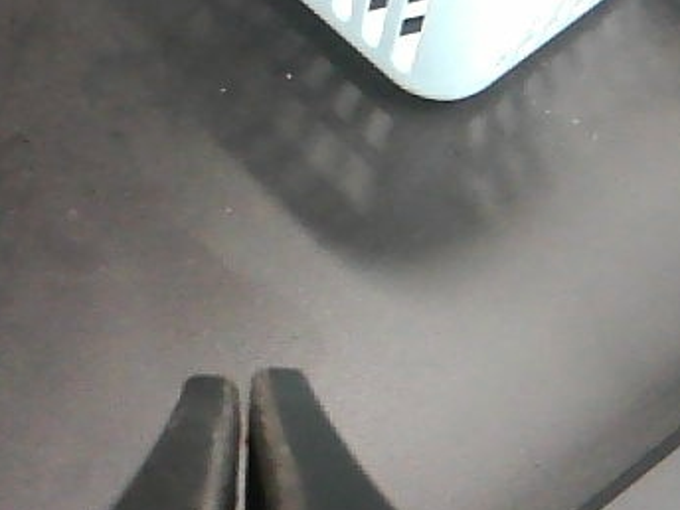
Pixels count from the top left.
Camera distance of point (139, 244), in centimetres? The depth is 34.8 cm.
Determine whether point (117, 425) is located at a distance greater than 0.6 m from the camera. No
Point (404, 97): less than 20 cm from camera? No
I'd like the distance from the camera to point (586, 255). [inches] Somewhere near 14.6 in.
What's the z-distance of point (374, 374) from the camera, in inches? 13.3 in, roughly.
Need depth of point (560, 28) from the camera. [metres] Depth: 0.405 m.
